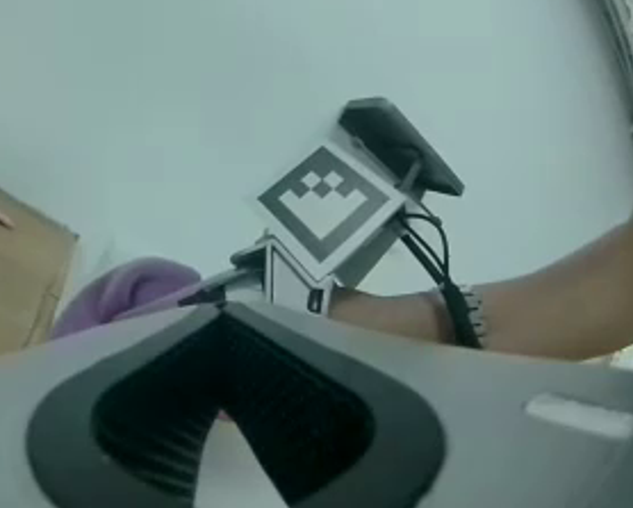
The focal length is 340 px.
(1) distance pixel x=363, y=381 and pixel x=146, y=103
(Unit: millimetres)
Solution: 474
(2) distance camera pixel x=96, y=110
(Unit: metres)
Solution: 0.377
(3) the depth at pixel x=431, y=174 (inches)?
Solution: 26.8
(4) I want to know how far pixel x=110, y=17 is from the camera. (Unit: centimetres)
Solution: 34.0
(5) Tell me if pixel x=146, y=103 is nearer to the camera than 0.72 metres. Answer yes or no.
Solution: Yes.
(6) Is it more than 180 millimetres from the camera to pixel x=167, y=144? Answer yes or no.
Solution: Yes.
